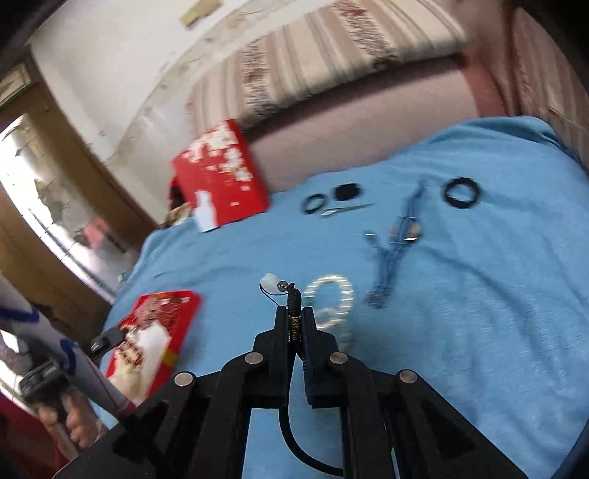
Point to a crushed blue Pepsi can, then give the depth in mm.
Not found
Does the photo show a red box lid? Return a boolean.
True
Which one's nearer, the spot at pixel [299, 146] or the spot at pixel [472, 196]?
The spot at pixel [472, 196]
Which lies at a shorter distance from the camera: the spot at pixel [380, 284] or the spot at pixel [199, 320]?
The spot at pixel [380, 284]
